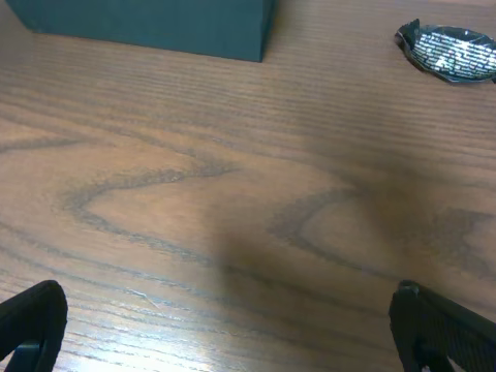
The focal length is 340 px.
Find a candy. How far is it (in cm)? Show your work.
Position in the image: (458, 52)
Opposite edges: (455, 82), (465, 27)
Size in pixels = √((465 − 455)² + (82 − 27)²) = 56 px
Actual size ≈ 3.6 cm
Distance = focal length × actual size ÷ size in pixels = 340 × 3.6 ÷ 56 = 21.9 cm
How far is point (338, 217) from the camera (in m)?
0.207
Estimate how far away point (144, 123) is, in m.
0.241
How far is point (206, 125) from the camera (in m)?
0.237
